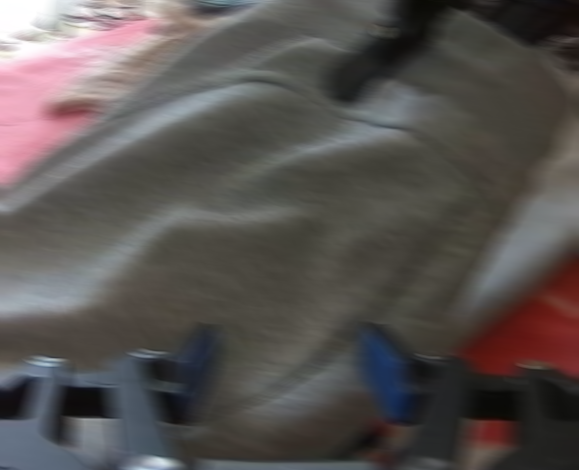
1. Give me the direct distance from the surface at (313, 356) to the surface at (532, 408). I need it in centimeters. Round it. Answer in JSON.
{"answer_cm": 8}
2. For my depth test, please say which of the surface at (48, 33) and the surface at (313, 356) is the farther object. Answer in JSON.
{"answer": "surface at (48, 33)"}
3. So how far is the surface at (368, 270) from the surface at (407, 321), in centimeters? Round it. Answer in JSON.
{"answer_cm": 2}
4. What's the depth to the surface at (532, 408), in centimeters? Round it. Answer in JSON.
{"answer_cm": 7}
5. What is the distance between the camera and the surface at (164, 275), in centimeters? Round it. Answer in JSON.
{"answer_cm": 14}
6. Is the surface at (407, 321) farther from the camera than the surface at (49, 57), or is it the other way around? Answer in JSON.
{"answer": "surface at (49, 57)"}
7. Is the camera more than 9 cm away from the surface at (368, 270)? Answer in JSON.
{"answer": true}
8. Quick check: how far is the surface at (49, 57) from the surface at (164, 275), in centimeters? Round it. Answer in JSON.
{"answer_cm": 70}
